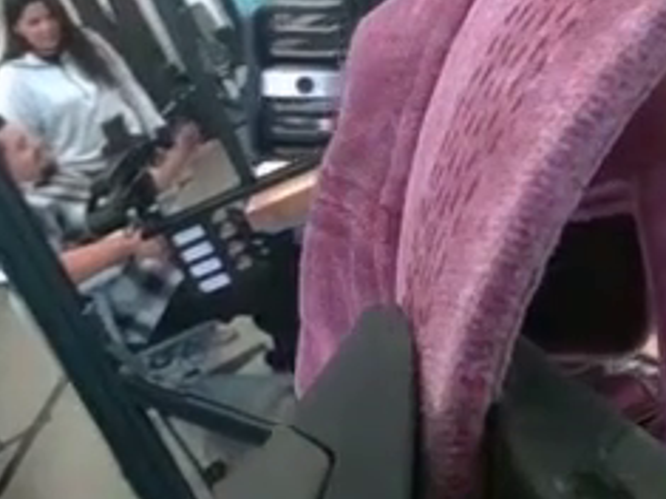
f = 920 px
Point [202, 253] is how far from the camera, in centimeters? Roughly is fine. roughly 225 cm
From where the camera stands, is point [157, 94] or point [160, 418] closer? point [160, 418]
What is the depth value of point [573, 55], in centimeters? Roughly is fine. roughly 8 cm
